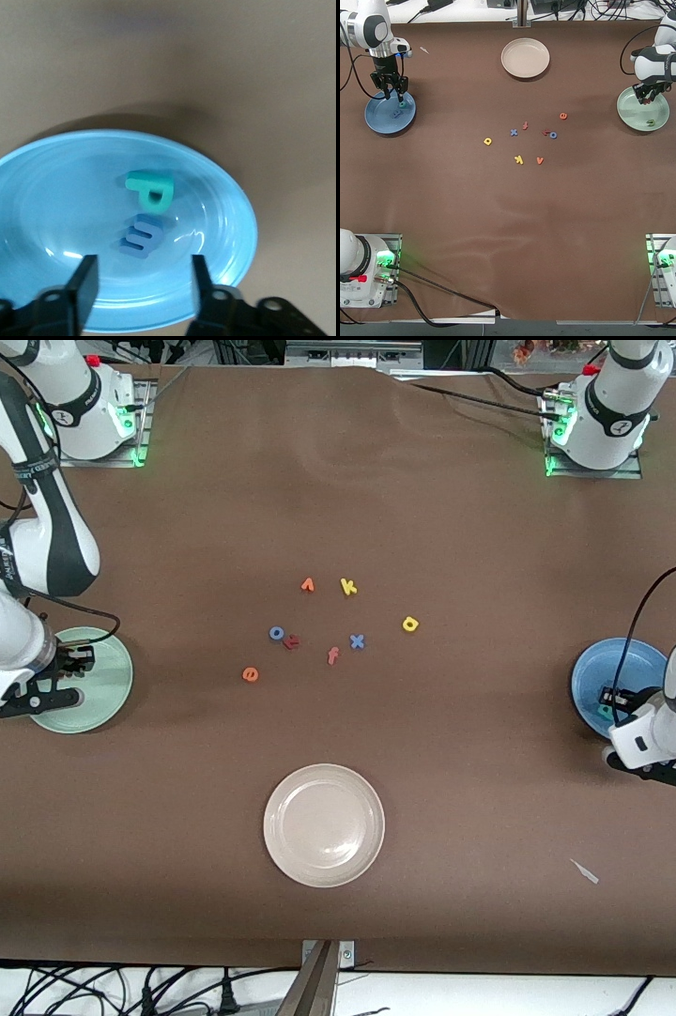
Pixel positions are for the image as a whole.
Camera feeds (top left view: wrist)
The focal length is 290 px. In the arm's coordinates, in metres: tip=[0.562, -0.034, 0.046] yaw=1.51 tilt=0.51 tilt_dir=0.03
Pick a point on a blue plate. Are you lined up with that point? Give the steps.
Blue plate: pixel (34, 223)
Going straight down, the gripper lands at: (144, 210)
Offset right in the picture: about -0.078 m
Offset up in the picture: about -0.007 m
Picture right, in the arm's axes = (cos(yaw), sin(yaw)) = (cos(1.51), sin(1.51)) = (0.061, 0.998)
Picture up, in the arm's axes = (-sin(yaw), cos(yaw)) = (-0.998, 0.061)
Move = offset right * picture right + offset up * picture up = -0.078 * (0.061, 0.998) + (-0.007) * (-0.998, 0.061) = (0.002, -0.078) m
Goal = tip + move = (0.562, -0.034) + (0.002, -0.078) = (0.564, -0.112) m
Length of the move = sqrt(0.002^2 + (-0.078)^2) = 0.078 m
Lined up (within 0.02 m)? 0.078 >= 0.02, so no
